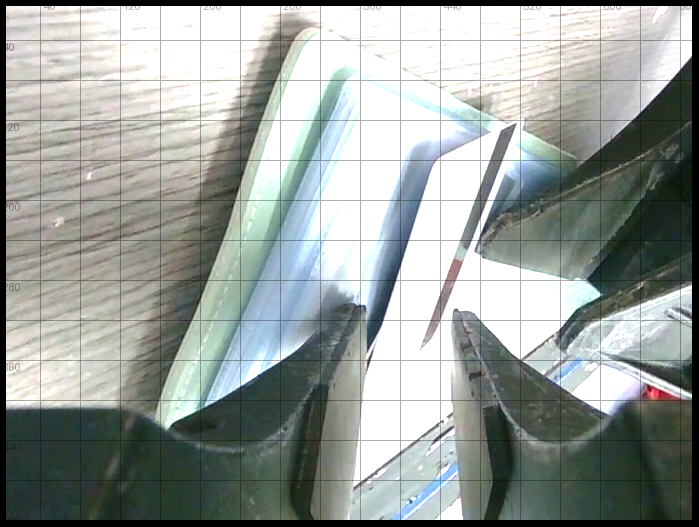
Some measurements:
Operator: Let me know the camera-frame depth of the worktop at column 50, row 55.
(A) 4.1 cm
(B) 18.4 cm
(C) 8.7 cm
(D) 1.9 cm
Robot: C
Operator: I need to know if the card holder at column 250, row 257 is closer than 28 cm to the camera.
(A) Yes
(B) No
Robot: A
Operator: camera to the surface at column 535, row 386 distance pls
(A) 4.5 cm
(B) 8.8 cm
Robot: B
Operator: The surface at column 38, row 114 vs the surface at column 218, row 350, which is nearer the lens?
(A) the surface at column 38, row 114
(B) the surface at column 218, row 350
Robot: A
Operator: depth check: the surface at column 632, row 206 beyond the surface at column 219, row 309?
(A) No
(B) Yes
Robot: B
